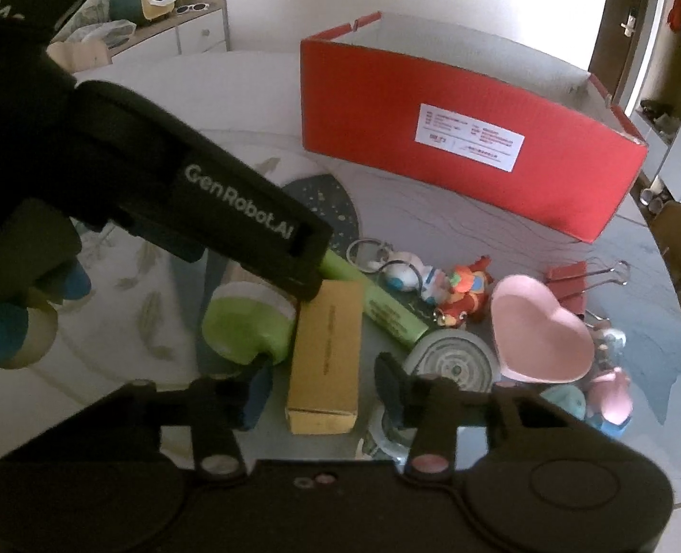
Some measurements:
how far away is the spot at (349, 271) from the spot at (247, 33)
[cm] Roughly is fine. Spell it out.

one hundred twenty-one centimetres

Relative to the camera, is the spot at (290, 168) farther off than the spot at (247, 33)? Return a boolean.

false

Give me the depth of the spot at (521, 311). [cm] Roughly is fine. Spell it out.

eighteen centimetres

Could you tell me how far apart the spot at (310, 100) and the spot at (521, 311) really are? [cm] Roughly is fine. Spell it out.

twenty-one centimetres

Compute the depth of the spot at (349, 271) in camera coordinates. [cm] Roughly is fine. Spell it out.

twenty centimetres

